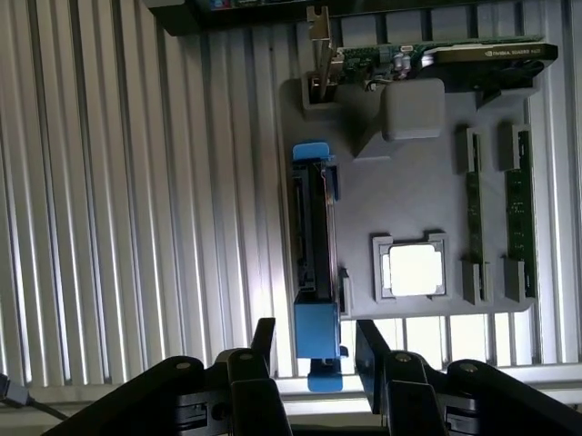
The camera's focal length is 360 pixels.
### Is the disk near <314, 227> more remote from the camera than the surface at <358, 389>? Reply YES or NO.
NO

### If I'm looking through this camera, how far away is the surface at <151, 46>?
32.3 centimeters

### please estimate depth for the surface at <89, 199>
33.5 centimeters

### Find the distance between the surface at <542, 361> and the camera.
31.8 centimeters

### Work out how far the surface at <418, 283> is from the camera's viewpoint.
29.9 centimeters

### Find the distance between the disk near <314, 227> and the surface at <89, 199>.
26.5 centimeters

